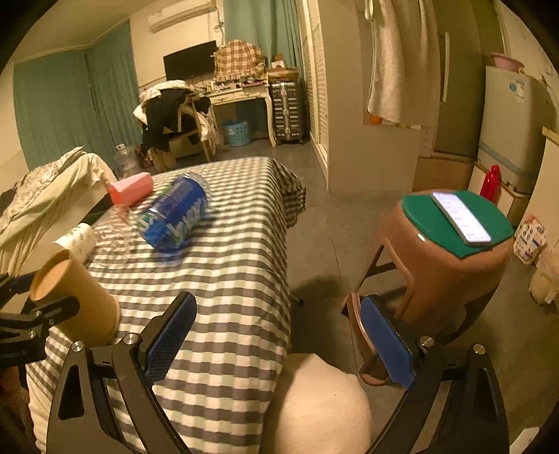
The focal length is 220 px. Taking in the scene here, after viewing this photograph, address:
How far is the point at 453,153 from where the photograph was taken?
3.581 ft

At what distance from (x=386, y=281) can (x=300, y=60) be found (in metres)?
2.480

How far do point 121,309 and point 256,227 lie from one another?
0.645 ft

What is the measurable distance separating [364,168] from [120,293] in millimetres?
1321

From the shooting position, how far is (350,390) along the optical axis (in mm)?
157

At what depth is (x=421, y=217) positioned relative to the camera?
12.95 inches

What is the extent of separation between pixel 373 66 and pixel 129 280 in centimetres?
129.7

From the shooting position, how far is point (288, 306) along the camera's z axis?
0.244 meters

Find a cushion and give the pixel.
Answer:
(321, 405)

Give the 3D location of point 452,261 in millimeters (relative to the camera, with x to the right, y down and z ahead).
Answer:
(269, 43, 255)

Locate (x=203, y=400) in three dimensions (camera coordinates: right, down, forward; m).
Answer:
(-0.056, 0.122, 0.116)

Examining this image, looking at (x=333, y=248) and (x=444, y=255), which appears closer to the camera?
(x=444, y=255)

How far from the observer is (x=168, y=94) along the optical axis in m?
1.230

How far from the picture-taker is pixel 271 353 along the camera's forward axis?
0.164 m

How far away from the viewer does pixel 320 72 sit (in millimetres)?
1230

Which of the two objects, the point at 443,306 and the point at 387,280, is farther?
the point at 387,280

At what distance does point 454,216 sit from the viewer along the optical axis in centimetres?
30.4

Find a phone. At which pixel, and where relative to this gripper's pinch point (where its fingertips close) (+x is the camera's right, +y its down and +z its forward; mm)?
(462, 218), offset (344, -67, 168)

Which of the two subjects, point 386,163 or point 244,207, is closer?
point 244,207
